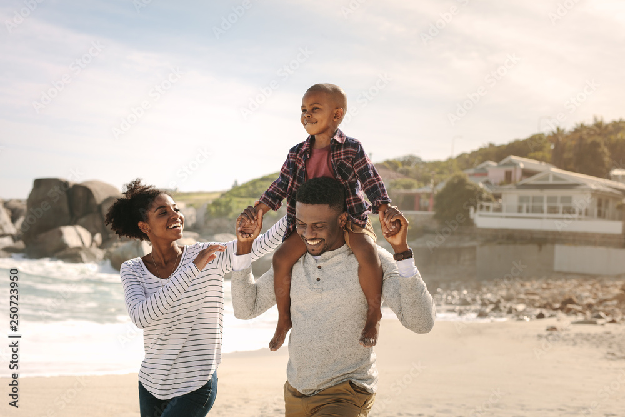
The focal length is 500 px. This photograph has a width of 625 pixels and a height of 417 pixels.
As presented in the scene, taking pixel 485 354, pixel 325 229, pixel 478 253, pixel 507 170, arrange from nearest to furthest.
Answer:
pixel 325 229 < pixel 485 354 < pixel 478 253 < pixel 507 170

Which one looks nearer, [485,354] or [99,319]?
[485,354]

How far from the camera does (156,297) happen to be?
2.53 meters

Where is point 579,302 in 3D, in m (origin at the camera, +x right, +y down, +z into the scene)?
(9.81, 3.44, 18.53)

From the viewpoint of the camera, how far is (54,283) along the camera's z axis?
24.2 metres

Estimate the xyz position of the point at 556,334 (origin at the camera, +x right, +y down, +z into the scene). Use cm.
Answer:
(618, 318, 1278)

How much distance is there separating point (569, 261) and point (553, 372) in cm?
1948

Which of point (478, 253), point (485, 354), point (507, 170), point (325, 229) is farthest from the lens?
point (507, 170)

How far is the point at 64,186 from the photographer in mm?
33594

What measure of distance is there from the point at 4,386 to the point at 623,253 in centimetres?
2689

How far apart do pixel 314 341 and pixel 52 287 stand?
78.4ft

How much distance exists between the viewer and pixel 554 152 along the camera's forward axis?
42.8m

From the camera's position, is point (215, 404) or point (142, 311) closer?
point (142, 311)

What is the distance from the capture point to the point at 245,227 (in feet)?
8.04

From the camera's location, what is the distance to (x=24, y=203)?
41438mm

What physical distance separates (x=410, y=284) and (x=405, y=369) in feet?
27.2

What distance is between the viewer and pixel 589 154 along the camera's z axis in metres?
39.5

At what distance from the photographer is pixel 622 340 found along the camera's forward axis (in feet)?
39.1

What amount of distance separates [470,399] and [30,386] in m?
6.70

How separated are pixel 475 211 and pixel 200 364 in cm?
3207

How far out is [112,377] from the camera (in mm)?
8383

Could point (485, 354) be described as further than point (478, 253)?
No

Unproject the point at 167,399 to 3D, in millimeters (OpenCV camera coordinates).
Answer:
(-744, 979, 2584)
